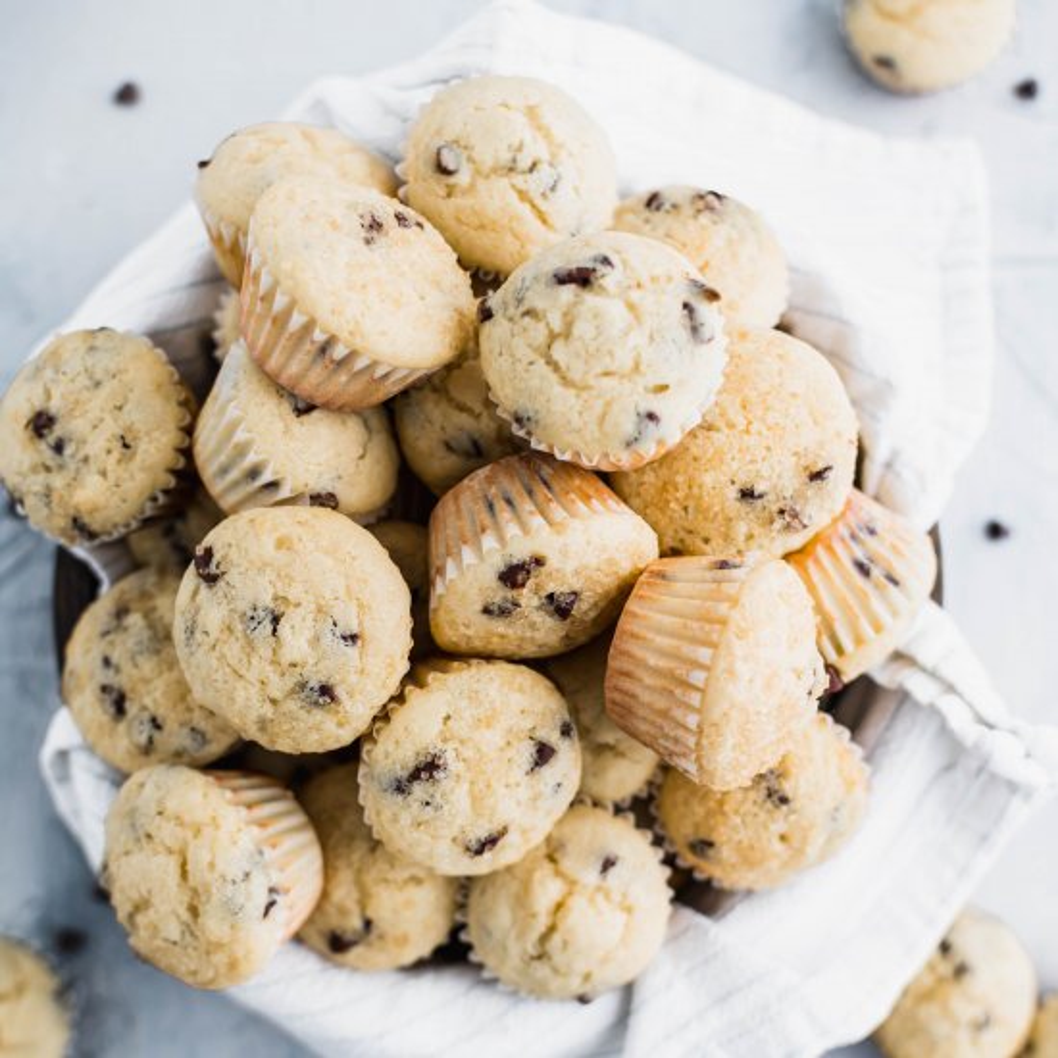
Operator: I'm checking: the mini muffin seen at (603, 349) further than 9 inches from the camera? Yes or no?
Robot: Yes
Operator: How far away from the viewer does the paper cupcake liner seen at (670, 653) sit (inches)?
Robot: 14.9 inches
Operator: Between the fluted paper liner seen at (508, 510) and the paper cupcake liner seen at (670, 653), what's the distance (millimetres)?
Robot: 45 millimetres
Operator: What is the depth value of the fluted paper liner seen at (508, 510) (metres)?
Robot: 0.388 metres
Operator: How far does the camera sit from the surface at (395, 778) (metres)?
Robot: 0.391 metres
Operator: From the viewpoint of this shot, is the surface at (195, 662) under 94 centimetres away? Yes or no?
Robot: Yes
